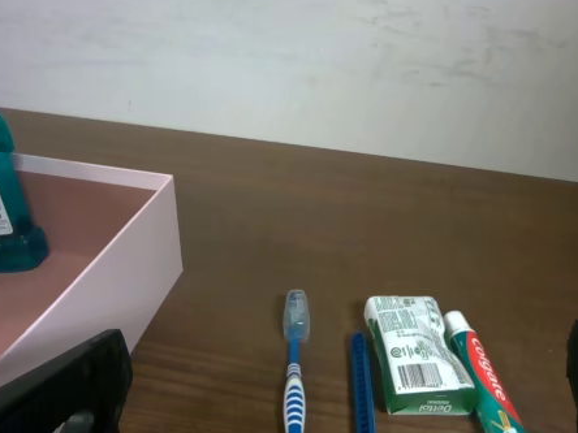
Question: When the toothbrush at pixel (297, 315) is pulled away from the toothpaste tube at pixel (496, 411), which side of the toothbrush at pixel (297, 315) goes first, right or left?
Answer: left

Question: Suppose this picture is shown in a mirrored, selfie-style preview. Does the toothbrush at pixel (297, 315) appear on the left or right side of the toothpaste tube at pixel (496, 411)?
Answer: right

